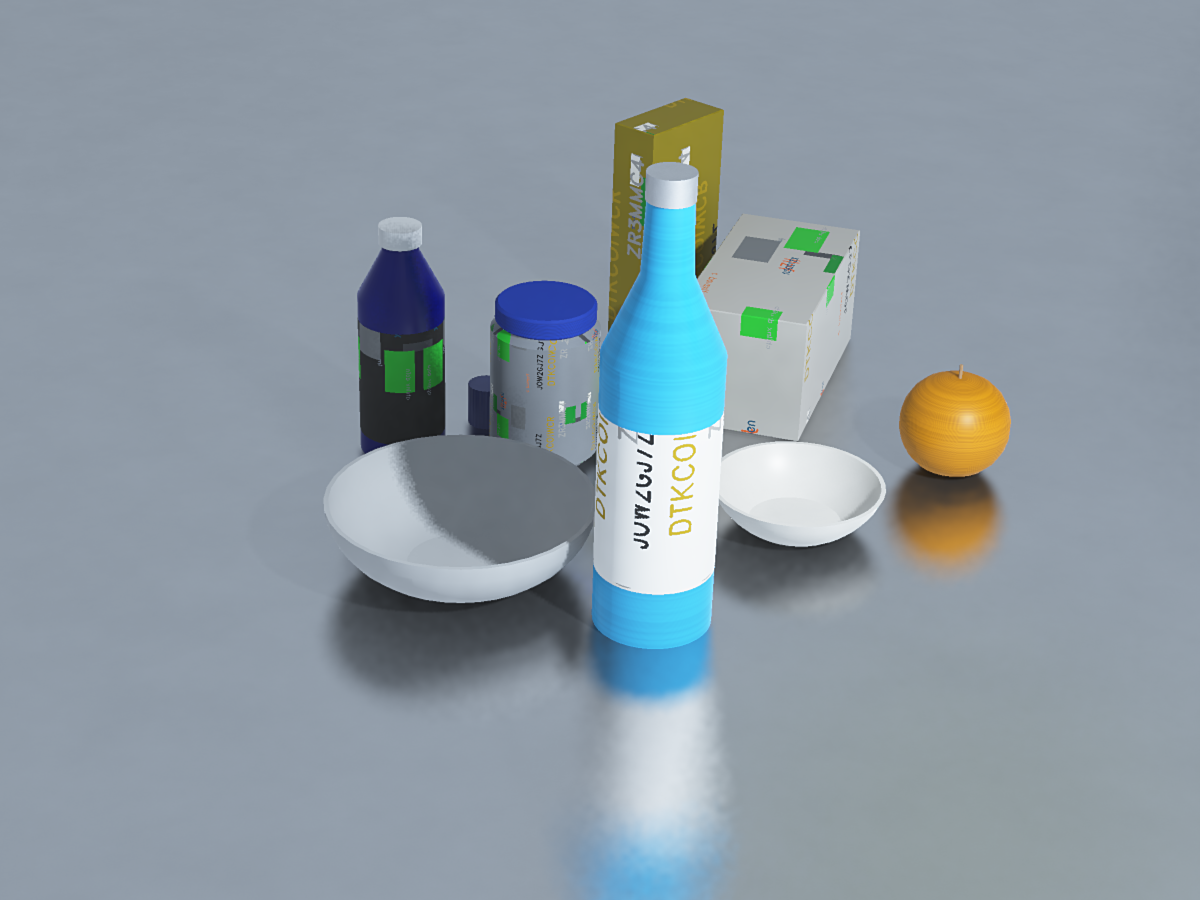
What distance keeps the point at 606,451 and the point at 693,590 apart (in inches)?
4.21

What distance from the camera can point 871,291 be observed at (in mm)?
1887

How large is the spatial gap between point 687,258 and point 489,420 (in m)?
0.379

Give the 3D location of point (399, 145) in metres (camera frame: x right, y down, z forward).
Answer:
(-0.192, -0.292, 2.157)

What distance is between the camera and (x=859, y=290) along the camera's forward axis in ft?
6.193

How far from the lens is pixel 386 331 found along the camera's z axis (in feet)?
5.082

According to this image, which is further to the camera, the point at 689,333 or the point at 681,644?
the point at 681,644

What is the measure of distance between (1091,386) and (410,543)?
1.884 feet

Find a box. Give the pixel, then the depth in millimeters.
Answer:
(780,318), 1608 millimeters

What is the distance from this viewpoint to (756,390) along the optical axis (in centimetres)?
163.6

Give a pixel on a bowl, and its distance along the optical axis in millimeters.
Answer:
[460,516], 1519 millimeters

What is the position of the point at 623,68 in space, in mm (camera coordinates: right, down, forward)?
(25, -403, 2378)

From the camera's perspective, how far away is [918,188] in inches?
82.59

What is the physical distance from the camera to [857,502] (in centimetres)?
153.9

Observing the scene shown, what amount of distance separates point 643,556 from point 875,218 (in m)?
0.752

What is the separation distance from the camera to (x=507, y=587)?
4.576 ft

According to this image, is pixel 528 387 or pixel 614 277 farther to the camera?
pixel 614 277

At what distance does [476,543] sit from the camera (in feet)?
4.905
